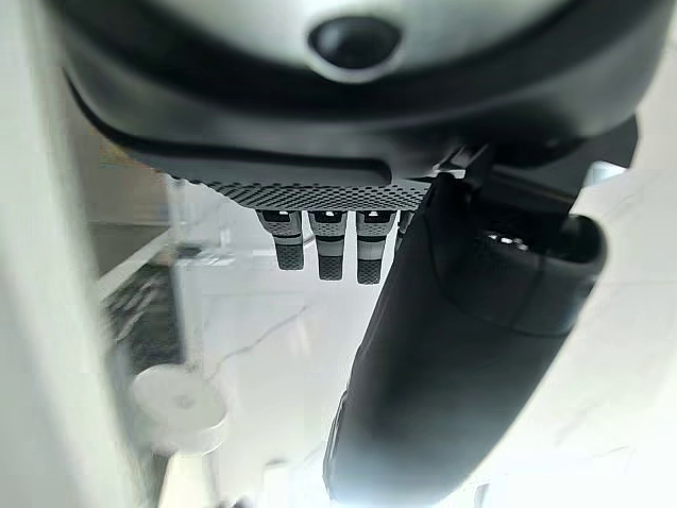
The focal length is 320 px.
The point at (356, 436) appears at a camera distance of 8 centimetres.
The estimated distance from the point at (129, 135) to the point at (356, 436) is 8 centimetres.
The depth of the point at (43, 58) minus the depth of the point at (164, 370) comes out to -31 centimetres.
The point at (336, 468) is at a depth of 9 centimetres.
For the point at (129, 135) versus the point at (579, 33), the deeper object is the point at (129, 135).
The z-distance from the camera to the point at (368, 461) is 8 centimetres.
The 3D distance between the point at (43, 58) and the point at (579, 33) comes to 31 centimetres.
